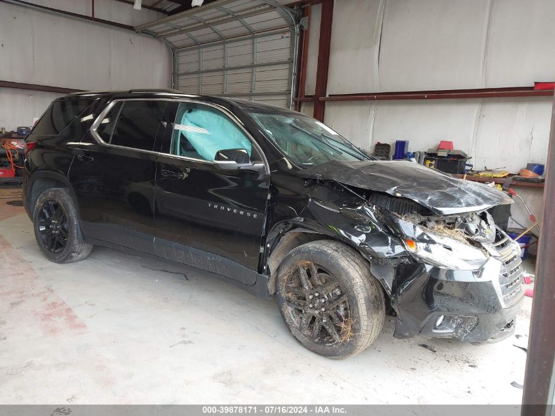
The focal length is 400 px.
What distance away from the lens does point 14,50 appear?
413 inches

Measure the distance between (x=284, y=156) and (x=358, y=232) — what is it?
0.78 meters

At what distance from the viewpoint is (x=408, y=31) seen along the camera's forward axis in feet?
24.4

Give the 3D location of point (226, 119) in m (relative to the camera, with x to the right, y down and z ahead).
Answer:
(-0.38, -0.67, 3.04)

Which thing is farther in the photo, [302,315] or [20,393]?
[302,315]

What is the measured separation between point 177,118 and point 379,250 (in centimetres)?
193

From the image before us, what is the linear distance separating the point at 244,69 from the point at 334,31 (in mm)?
2993

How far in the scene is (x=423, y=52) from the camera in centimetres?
723

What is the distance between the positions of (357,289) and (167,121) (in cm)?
202

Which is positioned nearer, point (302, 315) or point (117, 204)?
point (302, 315)

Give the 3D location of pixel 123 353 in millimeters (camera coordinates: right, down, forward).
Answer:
(-985, 930, 2564)

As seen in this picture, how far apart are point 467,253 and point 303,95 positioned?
770cm

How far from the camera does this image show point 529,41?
6.04 metres

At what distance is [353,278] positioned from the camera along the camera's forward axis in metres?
2.39

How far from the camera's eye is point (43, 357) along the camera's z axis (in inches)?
97.2

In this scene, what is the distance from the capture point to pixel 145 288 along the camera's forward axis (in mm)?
3648

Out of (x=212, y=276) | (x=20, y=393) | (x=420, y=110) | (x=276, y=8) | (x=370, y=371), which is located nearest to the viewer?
(x=20, y=393)

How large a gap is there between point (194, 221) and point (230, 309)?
823 mm

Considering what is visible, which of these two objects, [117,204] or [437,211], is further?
[117,204]

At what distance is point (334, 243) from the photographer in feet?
8.41

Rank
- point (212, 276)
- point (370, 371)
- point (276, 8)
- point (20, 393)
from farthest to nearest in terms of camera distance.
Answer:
point (276, 8), point (212, 276), point (370, 371), point (20, 393)

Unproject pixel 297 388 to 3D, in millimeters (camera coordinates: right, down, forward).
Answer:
(118, 1042, 2326)

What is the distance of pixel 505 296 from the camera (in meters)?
2.29
